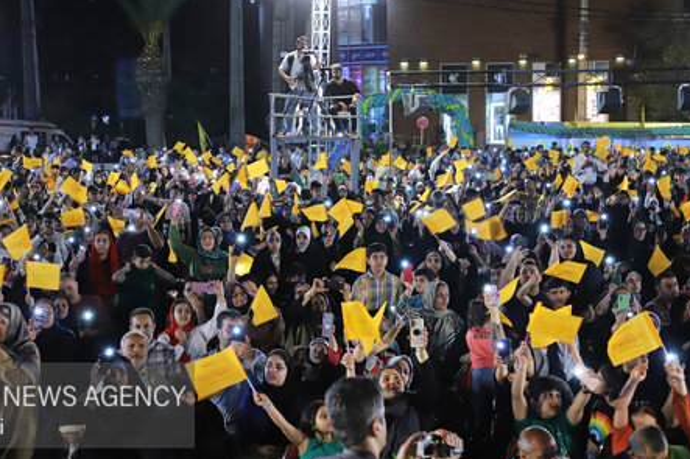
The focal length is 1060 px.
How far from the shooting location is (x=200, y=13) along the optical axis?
173ft

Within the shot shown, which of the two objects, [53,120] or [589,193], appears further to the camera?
[53,120]

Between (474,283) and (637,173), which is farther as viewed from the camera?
(637,173)

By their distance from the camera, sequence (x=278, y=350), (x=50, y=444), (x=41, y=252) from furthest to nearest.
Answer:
(x=41, y=252) > (x=278, y=350) > (x=50, y=444)

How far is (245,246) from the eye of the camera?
1105 centimetres

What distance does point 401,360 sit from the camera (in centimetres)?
614

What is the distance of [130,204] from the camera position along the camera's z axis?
14018 millimetres

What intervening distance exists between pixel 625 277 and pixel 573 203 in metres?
4.76

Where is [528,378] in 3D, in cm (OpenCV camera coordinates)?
(106, 86, 616)

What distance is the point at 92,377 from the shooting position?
6079mm

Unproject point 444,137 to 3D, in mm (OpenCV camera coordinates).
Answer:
(3994, -3684, 42669)

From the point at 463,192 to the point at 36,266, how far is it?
7561mm

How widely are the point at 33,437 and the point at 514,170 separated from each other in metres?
13.4

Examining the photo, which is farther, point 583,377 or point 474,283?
point 474,283

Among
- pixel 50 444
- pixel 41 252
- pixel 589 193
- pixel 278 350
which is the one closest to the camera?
pixel 50 444

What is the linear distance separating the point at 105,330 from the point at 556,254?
14.3 feet

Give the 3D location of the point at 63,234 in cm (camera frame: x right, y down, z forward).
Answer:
(-301, 5, 1132)

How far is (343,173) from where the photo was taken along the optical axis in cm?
2096

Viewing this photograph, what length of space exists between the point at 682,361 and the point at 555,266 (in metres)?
1.38

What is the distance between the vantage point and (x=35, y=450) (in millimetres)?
5459

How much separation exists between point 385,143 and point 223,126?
13.3 meters

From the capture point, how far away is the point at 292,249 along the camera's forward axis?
11.4m

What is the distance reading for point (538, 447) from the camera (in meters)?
4.76
